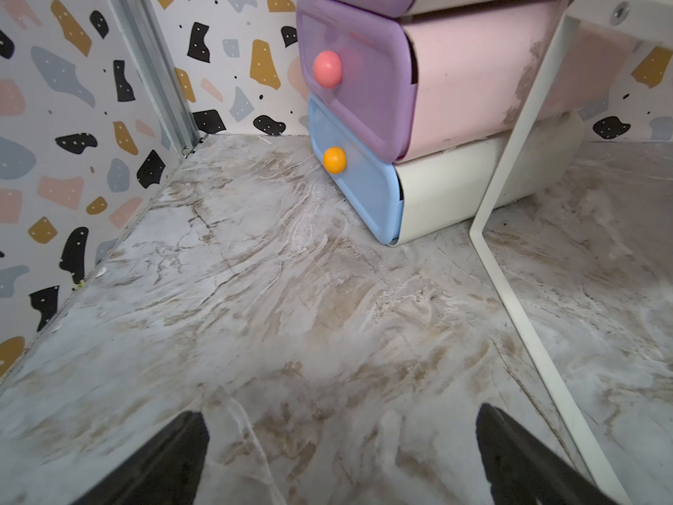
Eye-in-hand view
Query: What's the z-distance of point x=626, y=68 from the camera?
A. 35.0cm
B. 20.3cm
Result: A. 35.0cm
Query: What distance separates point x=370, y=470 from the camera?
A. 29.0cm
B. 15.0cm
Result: B. 15.0cm
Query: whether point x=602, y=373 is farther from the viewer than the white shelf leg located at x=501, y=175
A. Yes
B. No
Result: B. No
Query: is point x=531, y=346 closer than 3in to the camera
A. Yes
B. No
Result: B. No
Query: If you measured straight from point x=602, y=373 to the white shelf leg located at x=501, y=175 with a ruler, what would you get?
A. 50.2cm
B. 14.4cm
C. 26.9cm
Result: B. 14.4cm
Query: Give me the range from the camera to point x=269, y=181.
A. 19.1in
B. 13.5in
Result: B. 13.5in
